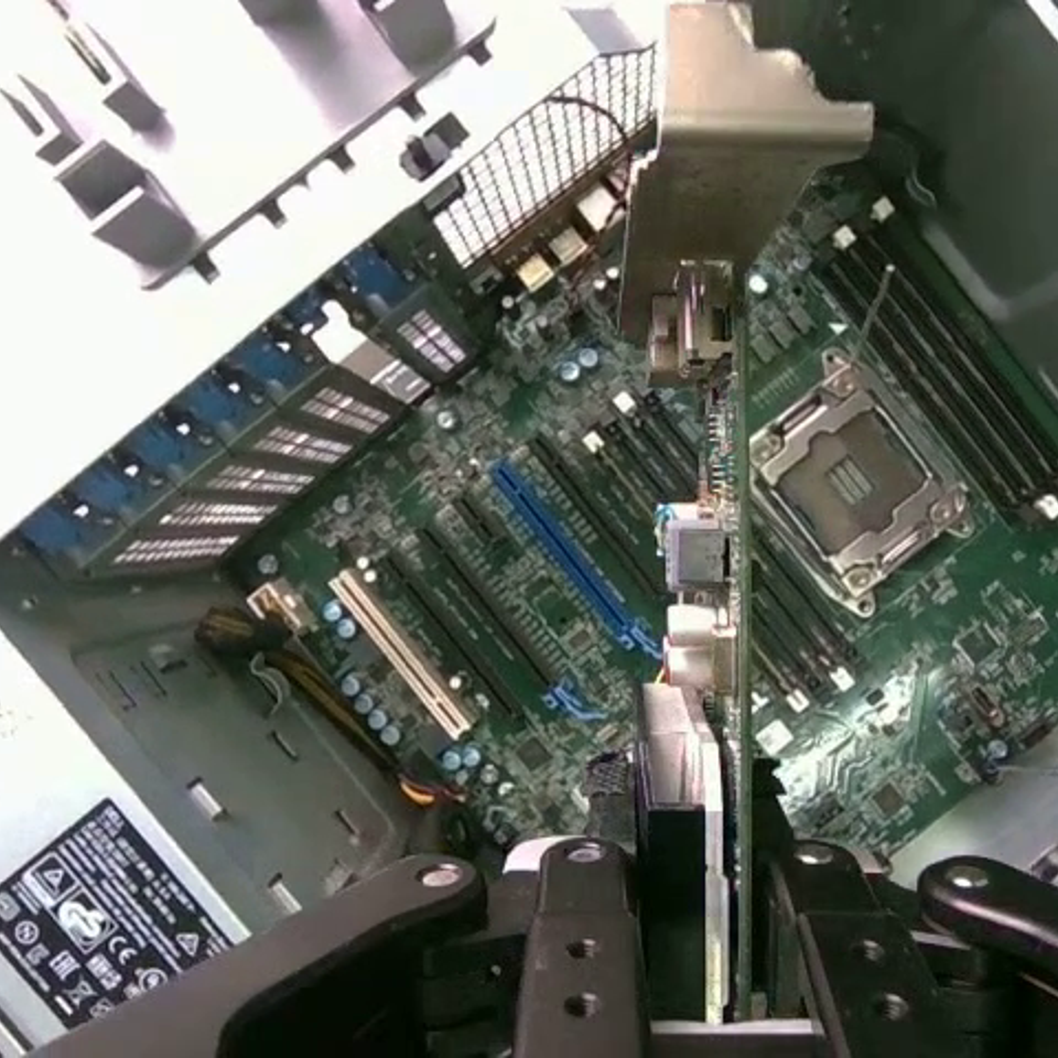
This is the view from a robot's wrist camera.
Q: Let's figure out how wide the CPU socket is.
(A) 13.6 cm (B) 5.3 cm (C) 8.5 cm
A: (C)
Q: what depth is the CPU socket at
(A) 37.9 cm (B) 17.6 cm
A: (A)
